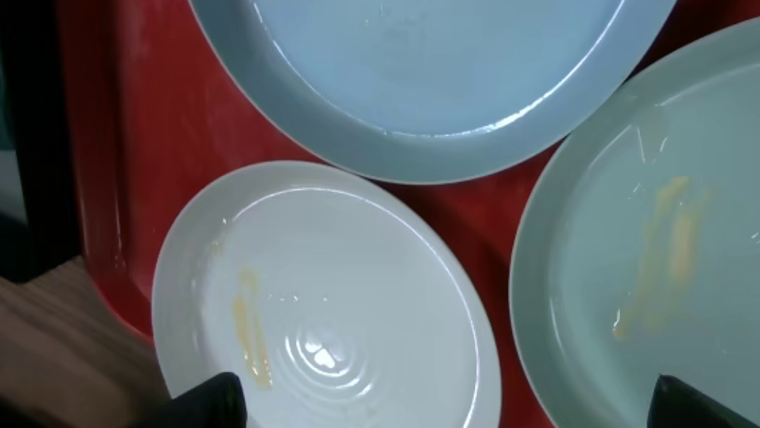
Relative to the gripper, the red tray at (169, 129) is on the left.
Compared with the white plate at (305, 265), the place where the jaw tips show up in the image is lower.
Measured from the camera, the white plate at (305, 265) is 22.3cm away.
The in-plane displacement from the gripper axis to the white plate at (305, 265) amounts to 6.8cm left and 3.9cm down.
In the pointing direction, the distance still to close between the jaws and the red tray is 16.5cm.
